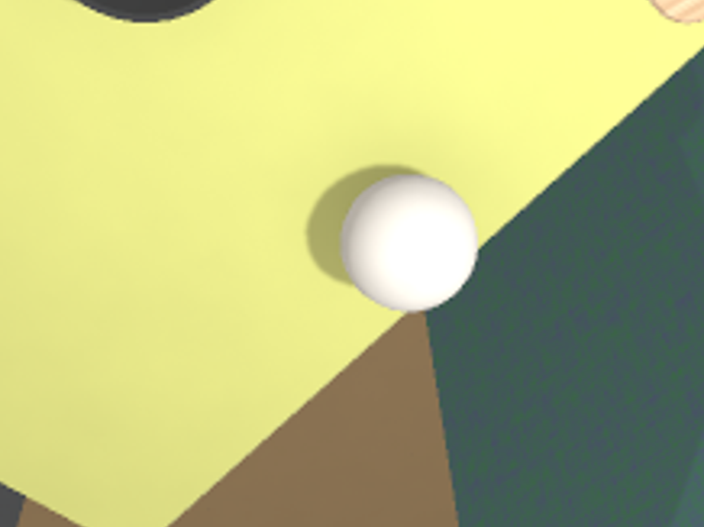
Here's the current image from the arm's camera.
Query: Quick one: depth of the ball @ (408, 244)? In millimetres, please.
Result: 416 millimetres.
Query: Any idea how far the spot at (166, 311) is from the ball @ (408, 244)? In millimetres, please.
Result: 136 millimetres.
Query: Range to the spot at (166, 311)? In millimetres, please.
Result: 492 millimetres.
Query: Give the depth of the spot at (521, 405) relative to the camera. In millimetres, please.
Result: 922 millimetres.
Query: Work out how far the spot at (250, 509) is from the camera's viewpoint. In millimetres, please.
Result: 1774 millimetres.
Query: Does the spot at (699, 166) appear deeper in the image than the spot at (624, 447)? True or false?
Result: True.
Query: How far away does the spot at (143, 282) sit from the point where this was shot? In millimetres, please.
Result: 483 millimetres.
